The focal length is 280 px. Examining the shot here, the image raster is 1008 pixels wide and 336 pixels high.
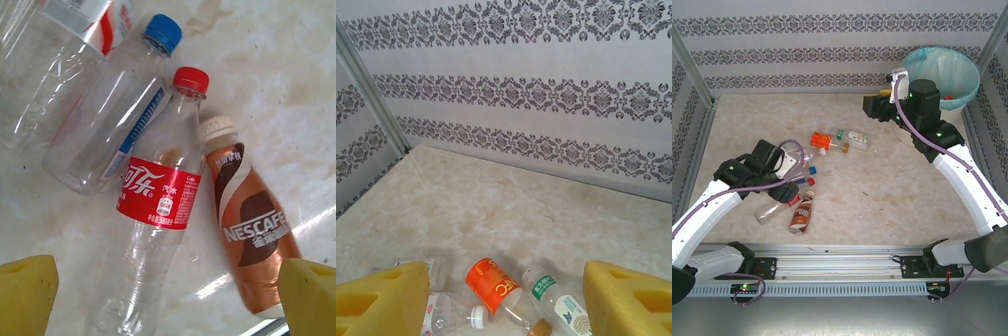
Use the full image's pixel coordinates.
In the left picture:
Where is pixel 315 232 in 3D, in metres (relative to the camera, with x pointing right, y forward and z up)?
(0.139, 0.259, -0.061)

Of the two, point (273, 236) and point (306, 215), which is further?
point (306, 215)

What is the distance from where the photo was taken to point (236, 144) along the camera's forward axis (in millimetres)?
230

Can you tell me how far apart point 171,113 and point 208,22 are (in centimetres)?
10.8

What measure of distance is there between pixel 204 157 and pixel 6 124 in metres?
0.167

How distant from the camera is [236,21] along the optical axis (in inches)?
10.37

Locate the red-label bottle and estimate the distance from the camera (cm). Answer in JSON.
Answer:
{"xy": [156, 200], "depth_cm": 20.5}

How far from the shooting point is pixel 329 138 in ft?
0.848

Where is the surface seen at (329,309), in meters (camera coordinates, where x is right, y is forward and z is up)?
(0.040, 0.067, -0.035)

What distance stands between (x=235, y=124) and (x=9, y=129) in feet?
0.659

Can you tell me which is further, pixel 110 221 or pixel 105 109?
pixel 110 221

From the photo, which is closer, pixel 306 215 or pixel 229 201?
pixel 229 201

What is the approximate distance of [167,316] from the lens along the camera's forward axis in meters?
0.266

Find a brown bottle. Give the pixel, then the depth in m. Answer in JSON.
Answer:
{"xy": [250, 234], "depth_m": 0.208}

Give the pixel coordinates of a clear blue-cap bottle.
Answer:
(110,112)

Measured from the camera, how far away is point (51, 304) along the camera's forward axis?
0.091 meters

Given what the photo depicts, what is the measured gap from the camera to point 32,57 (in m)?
0.224

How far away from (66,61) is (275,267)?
225 millimetres

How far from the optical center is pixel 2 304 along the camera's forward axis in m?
0.064

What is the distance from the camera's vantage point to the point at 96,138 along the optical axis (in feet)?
0.734
